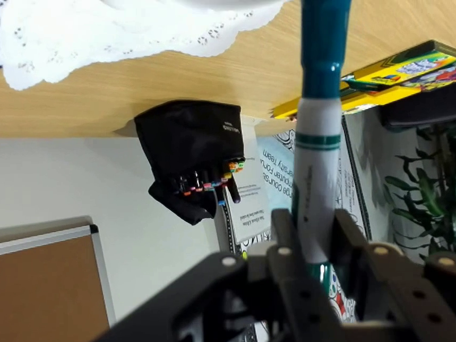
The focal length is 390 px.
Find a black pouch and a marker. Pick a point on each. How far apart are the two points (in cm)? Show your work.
Black pouch: pixel (189, 135), depth ≈ 69.0 cm
Marker: pixel (317, 175), depth ≈ 14.6 cm
Offset in the image plane ≈ 14.9 cm
Depth offset = 69.0 - 14.6 = 54.4 cm
Total distance = √(offset in the image plane² + depth offset²) = √(14.9² + 54.4²) = 56.4 cm
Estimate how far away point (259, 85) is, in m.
0.704
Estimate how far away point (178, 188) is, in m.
0.738
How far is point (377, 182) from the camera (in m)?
2.584
